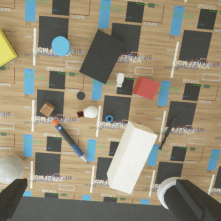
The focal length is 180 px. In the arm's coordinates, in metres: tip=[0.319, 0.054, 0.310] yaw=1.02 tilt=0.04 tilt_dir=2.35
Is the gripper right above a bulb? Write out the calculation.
Bulb: pixel (88, 112)
Where the gripper would land: (90, 102)
Error right in the picture ≈ -0.007 m
Error up in the picture ≈ -0.018 m
Picture right, in the arm's axes = (cos(yaw), sin(yaw)) = (cos(1.02), sin(1.02)) = (0.523, 0.852)
Picture up, in the arm's axes = (-sin(yaw), cos(yaw)) = (-0.852, 0.523)
Move = error right * picture right + error up * picture up = -0.007 * (0.523, 0.852) + (-0.018) * (-0.852, 0.523) = (0.012, -0.015) m
Target = tip + move = (0.319, 0.054) + (0.012, -0.015) = (0.331, 0.039) m
Distance to move = sqrt(0.012^2 + (-0.015)^2) = 0.019 m
Lined up (within 0.02 m)? 0.019 < 0.02, so yes
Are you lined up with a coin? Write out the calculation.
Coin: pixel (80, 95)
Where the gripper would land: (90, 102)
Error right in the picture ≈ -0.024 m
Error up in the picture ≈ 0.018 m
Picture right, in the arm's axes = (cos(yaw), sin(yaw)) = (cos(1.02), sin(1.02)) = (0.523, 0.852)
Picture up, in the arm's axes = (-sin(yaw), cos(yaw)) = (-0.852, 0.523)
Move = error right * picture right + error up * picture up = -0.024 * (0.523, 0.852) + 0.018 * (-0.852, 0.523) = (-0.028, -0.011) m
Target = tip + move = (0.319, 0.054) + (-0.028, -0.011) = (0.291, 0.043) m
Distance to move = sqrt((-0.028)^2 + (-0.011)^2) = 0.030 m
Lined up (within 0.02 m)? 0.030 >= 0.02, so no
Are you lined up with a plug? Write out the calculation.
Plug: pixel (120, 79)
Where the gripper would land: (90, 102)
Error right in the picture ≈ 0.066 m
Error up in the picture ≈ 0.056 m
Picture right, in the arm's axes = (cos(yaw), sin(yaw)) = (cos(1.02), sin(1.02)) = (0.523, 0.852)
Picture up, in the arm's axes = (-sin(yaw), cos(yaw)) = (-0.852, 0.523)
Move = error right * picture right + error up * picture up = 0.066 * (0.523, 0.852) + 0.056 * (-0.852, 0.523) = (-0.013, 0.086) m
Target = tip + move = (0.319, 0.054) + (-0.013, 0.086) = (0.306, 0.140) m
Distance to move = sqrt((-0.013)^2 + 0.086^2) = 0.087 m
Lined up (within 0.02 m)? 0.087 >= 0.02, so no
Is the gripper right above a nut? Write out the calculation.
Nut: pixel (110, 120)
Where the gripper would land: (90, 102)
Error right in the picture ≈ 0.049 m
Error up in the picture ≈ -0.042 m
Picture right, in the arm's axes = (cos(yaw), sin(yaw)) = (cos(1.02), sin(1.02)) = (0.523, 0.852)
Picture up, in the arm's axes = (-sin(yaw), cos(yaw)) = (-0.852, 0.523)
Move = error right * picture right + error up * picture up = 0.049 * (0.523, 0.852) + (-0.042) * (-0.852, 0.523) = (0.061, 0.020) m
Target = tip + move = (0.319, 0.054) + (0.061, 0.020) = (0.380, 0.074) m
Distance to move = sqrt(0.061^2 + 0.020^2) = 0.064 m
Lined up (within 0.02 m)? 0.064 >= 0.02, so no
